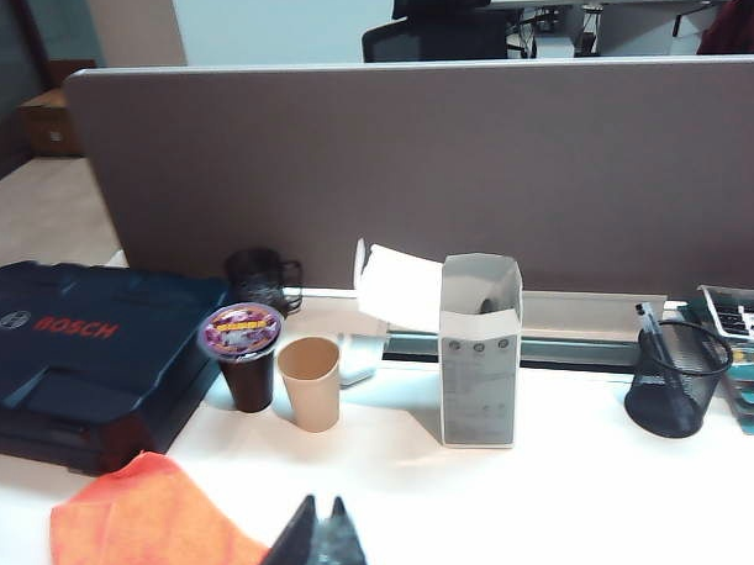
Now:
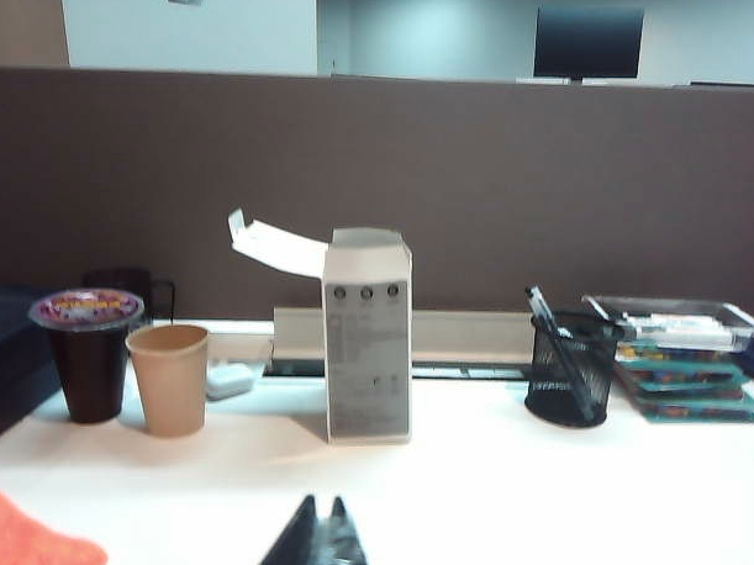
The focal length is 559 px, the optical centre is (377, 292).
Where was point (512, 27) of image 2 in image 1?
out of view
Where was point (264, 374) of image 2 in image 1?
[384, 356]
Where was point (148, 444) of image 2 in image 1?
[298, 436]
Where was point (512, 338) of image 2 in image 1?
[619, 317]
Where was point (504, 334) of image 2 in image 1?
[611, 314]
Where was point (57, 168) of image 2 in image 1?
[191, 166]
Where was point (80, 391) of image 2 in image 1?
[243, 393]
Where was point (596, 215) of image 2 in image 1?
[725, 200]
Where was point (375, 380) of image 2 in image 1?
[484, 408]
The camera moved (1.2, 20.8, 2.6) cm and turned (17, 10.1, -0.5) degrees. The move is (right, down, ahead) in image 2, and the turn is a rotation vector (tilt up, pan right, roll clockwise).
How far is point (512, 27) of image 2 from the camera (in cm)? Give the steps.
Same point in image 1: out of view, so can't triangulate
Depth ≈ 433.7 cm
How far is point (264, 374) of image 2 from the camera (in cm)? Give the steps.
Same point in image 1: (384, 356)
Lens distortion: small
With the camera's turn undone = (384, 356) rotated by (-17, -10.1, 0.5) degrees = (279, 538)
Disparity in y = 538 − 374 = 164 px
Pixels from centre = 538 − 292 = 246 px
Depth = (focal length × move down − pixels from centre × move ahead) / disparity = (559 × 20.8 − 246 × 2.6) / 164 = (11627.2 − 639.6) / 164 = 10987.6 / 164 = 67.0 cm
